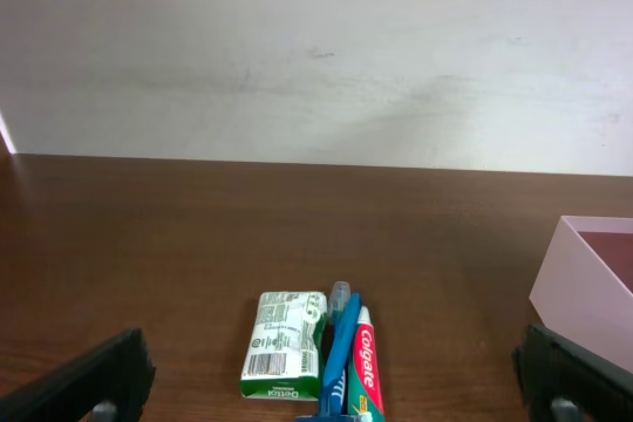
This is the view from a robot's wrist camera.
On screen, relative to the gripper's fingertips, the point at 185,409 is lower.
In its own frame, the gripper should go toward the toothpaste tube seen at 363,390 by 1.7 cm right and 14.4 cm down.
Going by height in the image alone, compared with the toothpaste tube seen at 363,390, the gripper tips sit higher.
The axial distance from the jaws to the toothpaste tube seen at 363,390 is 10.3 cm.
